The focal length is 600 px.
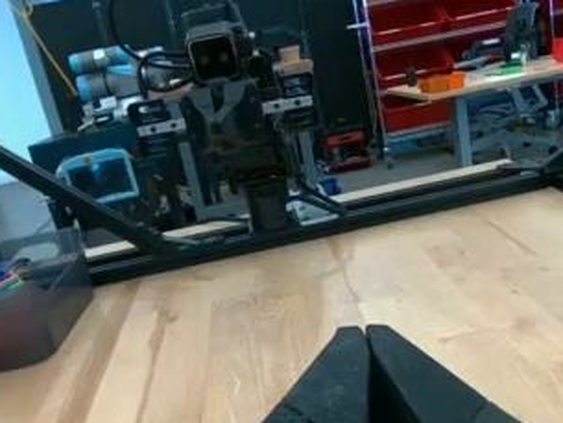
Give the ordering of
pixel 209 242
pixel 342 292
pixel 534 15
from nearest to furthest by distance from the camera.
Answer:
1. pixel 342 292
2. pixel 209 242
3. pixel 534 15

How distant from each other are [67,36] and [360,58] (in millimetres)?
1524

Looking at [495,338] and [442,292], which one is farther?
[442,292]

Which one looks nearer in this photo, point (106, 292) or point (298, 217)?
point (106, 292)

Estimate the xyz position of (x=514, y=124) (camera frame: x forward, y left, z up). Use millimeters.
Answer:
(3420, -1332, 494)

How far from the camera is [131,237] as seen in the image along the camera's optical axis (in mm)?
749

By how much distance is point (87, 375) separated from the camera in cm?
52.5

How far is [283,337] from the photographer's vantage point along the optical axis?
523mm

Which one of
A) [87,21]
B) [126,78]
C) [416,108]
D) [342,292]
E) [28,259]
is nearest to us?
[342,292]

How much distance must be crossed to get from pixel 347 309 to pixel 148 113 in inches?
11.06

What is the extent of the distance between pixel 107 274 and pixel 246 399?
1.198ft

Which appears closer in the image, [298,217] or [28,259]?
[28,259]

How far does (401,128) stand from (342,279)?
9.214 ft

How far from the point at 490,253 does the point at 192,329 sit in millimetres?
305

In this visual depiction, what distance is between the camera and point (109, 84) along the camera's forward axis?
6.312 ft

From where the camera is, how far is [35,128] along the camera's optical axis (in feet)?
12.794

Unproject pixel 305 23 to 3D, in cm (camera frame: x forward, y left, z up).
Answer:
(330.8, -13.3, 101.4)

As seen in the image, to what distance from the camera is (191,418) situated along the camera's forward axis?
43.1cm

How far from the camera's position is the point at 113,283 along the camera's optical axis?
74.7 centimetres

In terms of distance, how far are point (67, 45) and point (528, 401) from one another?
10.210 feet

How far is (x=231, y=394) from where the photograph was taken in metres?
0.450

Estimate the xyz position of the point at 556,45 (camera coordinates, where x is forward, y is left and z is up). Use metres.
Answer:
(2.549, -1.171, 0.705)

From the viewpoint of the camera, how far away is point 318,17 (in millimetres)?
3300
